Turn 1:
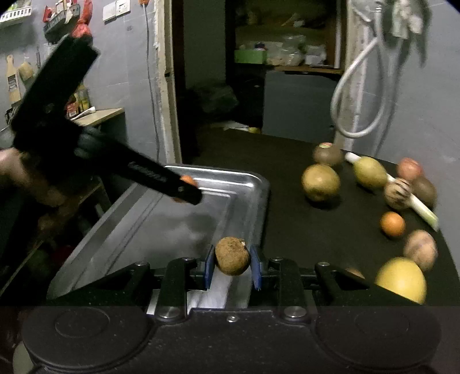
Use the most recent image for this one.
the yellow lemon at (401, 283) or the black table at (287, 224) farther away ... The black table
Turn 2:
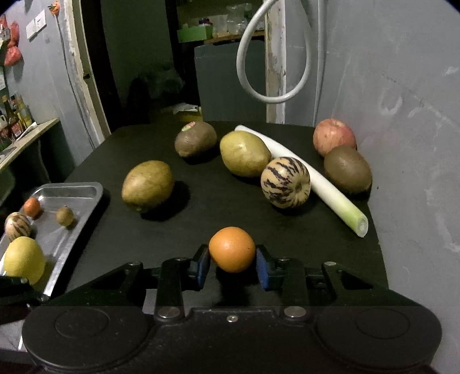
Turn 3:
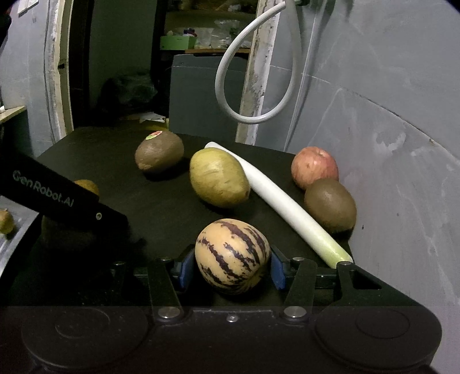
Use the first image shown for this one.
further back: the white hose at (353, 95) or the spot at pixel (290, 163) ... The white hose at (353, 95)
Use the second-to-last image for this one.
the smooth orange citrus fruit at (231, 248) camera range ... 13.2 cm
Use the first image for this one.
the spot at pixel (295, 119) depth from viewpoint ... 105.2 cm
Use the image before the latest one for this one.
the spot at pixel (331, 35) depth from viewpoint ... 32.1 cm
